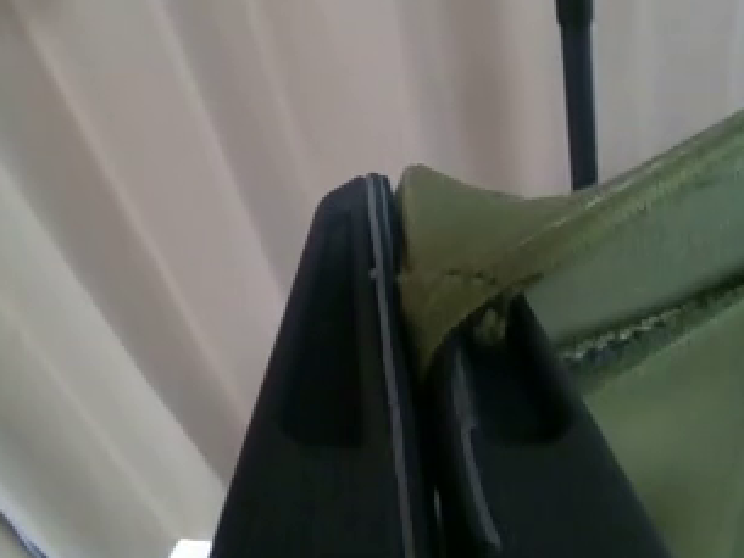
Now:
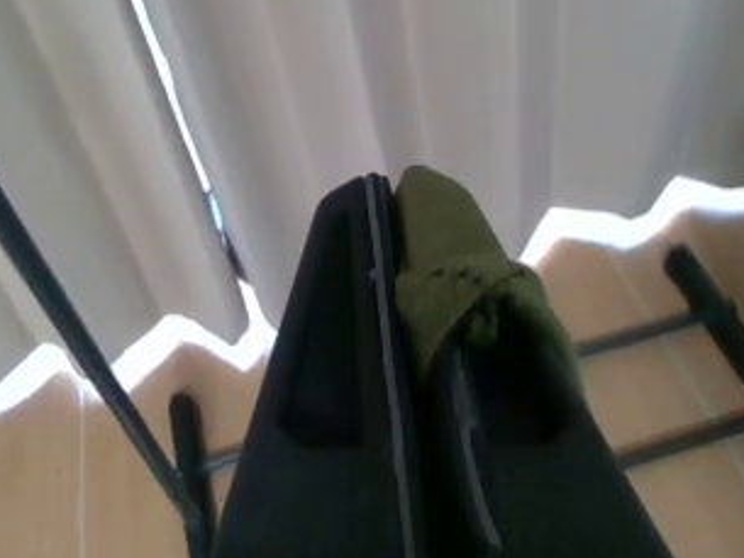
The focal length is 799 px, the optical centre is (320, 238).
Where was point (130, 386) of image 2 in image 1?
out of view
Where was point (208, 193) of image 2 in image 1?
[4, 513]
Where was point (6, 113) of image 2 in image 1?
out of view
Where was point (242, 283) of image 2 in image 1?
out of view
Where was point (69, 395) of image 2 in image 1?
out of view
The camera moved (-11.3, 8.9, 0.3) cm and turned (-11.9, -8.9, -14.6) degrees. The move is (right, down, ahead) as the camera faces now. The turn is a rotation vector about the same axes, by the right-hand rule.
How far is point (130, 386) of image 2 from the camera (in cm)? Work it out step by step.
Same point in image 1: out of view, so can't triangulate
Depth by eye ≈ 114.0 cm
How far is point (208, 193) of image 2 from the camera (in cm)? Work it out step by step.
Same point in image 1: (4, 513)
Lens distortion: small
With the camera's turn undone = (4, 513) rotated by (11.9, 8.9, 14.6) degrees = (115, 265)
Parallax in x = 115 − 208 = -93 px
Pixels from centre = 115 − 320 = -205 px
Depth = (focal length × move right − pixels from centre × move ahead) / parallax = (799 × (-11.3) − (-205) × 0.3) / (-93) = (-9028.7 − (-61.5)) / (-93) = -8967.2 / (-93) = 96.4 cm
